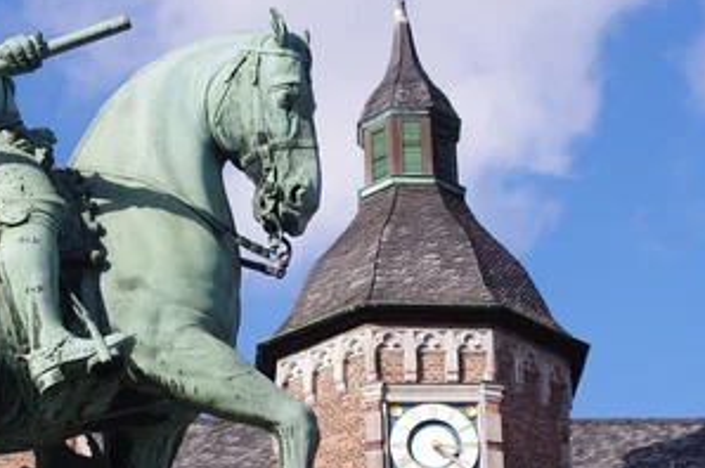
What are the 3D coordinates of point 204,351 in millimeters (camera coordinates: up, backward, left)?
(-491, -9599, 619)

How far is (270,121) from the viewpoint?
10.2 m

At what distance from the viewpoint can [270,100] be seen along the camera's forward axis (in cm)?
1019

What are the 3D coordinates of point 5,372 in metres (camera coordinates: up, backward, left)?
(-0.58, -9.59, 1.46)

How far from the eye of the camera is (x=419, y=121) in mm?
36146

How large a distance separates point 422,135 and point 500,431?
6370 millimetres

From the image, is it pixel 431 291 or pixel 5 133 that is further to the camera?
pixel 431 291

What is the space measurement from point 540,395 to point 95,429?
74.7 ft

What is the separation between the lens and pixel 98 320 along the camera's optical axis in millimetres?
9721

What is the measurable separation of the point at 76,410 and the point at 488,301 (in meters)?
22.6

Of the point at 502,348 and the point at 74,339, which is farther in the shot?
the point at 502,348

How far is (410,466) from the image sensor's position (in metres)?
31.1

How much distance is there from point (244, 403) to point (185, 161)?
130 centimetres

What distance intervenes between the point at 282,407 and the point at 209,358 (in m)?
0.38

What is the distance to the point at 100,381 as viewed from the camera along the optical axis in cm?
956

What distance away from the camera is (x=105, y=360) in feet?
30.4

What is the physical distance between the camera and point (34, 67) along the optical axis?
980cm

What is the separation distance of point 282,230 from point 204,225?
385 millimetres

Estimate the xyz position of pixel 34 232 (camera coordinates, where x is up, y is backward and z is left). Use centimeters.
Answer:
(0, -950, 133)

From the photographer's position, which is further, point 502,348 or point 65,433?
point 502,348

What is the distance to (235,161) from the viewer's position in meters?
10.4
